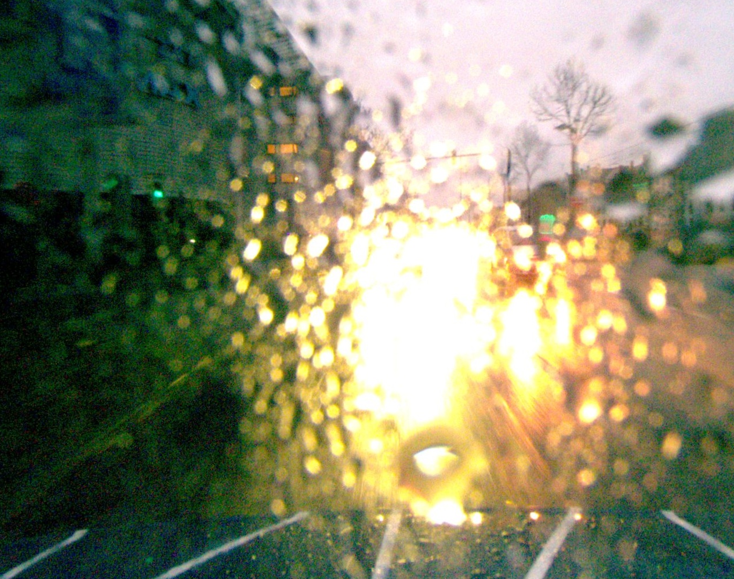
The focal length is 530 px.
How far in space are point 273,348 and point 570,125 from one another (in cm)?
2034

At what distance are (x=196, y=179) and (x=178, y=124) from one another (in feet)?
12.0

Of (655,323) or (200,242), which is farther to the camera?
(200,242)

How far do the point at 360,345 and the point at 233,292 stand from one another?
7.74 meters

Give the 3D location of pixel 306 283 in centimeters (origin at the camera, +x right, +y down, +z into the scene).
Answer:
(-190, -21, 1722)

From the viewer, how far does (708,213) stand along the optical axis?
71.9 metres

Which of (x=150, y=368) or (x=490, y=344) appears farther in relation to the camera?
(x=490, y=344)

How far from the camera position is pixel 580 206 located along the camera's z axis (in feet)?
78.2

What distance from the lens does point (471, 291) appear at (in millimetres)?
14081

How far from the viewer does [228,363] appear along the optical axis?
7.33m

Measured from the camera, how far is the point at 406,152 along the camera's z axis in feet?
90.3

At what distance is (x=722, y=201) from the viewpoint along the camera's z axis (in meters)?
68.2

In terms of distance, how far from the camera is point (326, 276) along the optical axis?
19629 mm

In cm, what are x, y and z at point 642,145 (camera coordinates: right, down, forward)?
(1221, -639, 2220)

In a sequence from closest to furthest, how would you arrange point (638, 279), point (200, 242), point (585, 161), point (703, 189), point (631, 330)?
point (631, 330), point (638, 279), point (585, 161), point (200, 242), point (703, 189)

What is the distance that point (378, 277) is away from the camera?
663 inches

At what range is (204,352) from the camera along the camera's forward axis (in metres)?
8.01

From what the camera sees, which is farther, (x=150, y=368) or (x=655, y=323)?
(x=655, y=323)

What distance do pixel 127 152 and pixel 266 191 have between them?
2306cm

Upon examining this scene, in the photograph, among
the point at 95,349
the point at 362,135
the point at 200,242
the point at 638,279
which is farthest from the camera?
the point at 200,242

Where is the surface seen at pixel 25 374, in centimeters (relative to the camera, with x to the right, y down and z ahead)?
(-374, 91, 617)

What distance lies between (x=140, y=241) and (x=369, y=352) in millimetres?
19836

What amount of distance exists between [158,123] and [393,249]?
1980 centimetres
